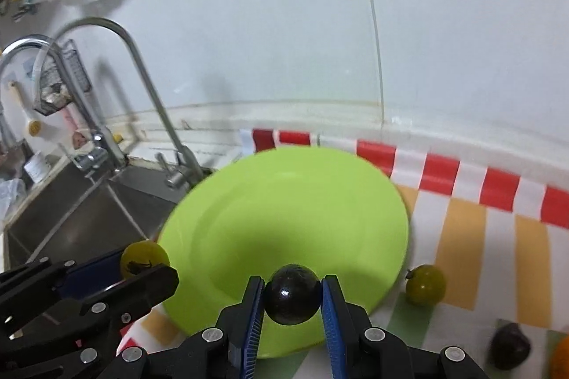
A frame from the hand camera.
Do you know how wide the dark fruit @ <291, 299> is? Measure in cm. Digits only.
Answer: 2.5
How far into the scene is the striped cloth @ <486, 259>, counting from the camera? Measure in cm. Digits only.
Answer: 17.2
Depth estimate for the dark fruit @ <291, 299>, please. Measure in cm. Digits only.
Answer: 10.9
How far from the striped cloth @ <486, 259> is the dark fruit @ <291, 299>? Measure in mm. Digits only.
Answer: 167
